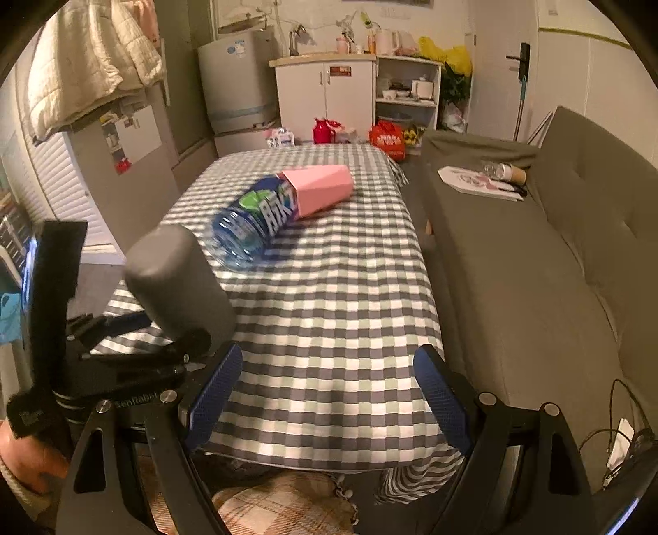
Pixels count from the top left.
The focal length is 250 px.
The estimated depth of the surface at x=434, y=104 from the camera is 148 centimetres.
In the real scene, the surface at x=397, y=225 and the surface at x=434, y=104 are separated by 185 centimetres, point to point.
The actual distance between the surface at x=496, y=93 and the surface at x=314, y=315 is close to 185 centimetres.
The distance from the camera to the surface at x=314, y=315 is 23 centimetres.
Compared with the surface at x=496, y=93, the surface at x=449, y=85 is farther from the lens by 30 centimetres.
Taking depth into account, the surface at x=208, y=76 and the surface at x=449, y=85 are 181 centimetres apart.
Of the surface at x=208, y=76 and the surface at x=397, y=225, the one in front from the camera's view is the surface at x=397, y=225.
